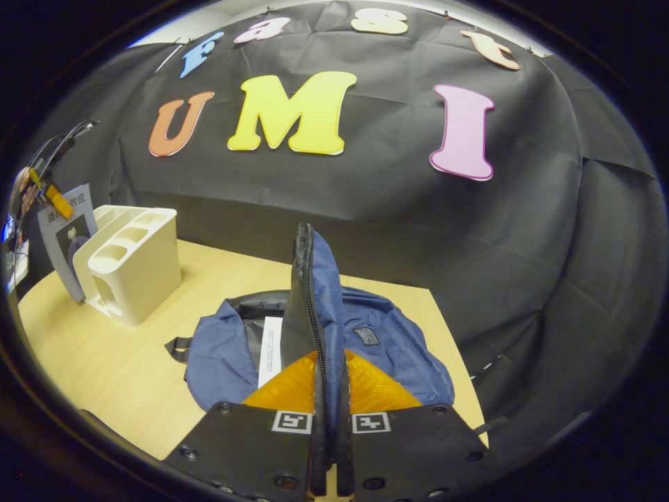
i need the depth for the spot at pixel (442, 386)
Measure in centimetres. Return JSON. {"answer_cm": 24.2}
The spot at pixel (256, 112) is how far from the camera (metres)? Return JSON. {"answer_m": 0.525}
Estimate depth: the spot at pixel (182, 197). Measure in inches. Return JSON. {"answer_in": 25.2}
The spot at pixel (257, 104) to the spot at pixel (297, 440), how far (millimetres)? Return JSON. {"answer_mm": 758}
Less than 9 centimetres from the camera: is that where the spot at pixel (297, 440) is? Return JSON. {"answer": true}
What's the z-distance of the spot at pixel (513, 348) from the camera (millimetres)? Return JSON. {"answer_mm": 531}
